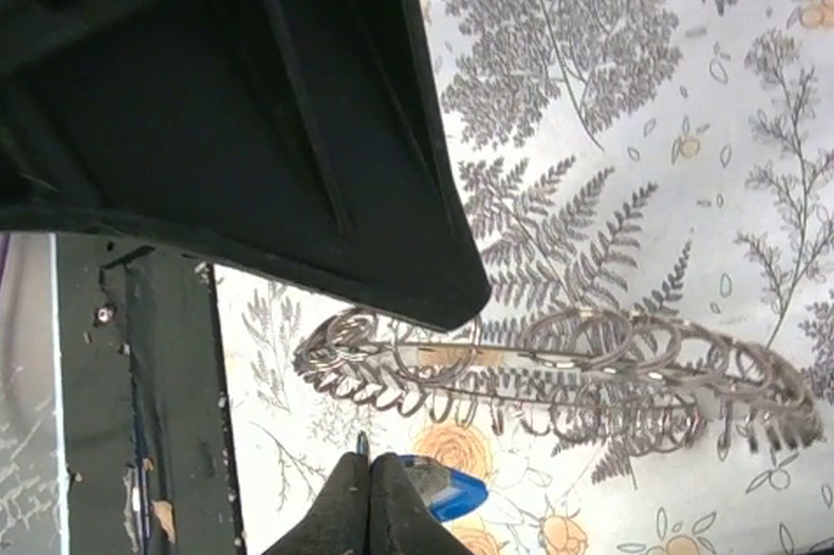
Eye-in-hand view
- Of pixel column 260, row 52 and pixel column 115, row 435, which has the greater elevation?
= pixel column 260, row 52
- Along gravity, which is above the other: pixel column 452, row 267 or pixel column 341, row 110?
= pixel column 341, row 110
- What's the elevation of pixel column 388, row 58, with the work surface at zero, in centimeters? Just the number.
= 19.8
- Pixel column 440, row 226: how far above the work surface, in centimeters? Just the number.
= 17.4
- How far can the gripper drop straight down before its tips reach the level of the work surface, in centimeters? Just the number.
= 16.6
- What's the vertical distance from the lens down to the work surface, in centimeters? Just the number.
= 29.6
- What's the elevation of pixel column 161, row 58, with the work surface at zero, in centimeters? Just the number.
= 22.7
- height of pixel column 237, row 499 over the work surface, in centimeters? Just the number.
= 0.0
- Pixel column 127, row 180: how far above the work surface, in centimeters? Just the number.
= 22.6
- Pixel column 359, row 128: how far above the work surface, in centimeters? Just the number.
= 19.6
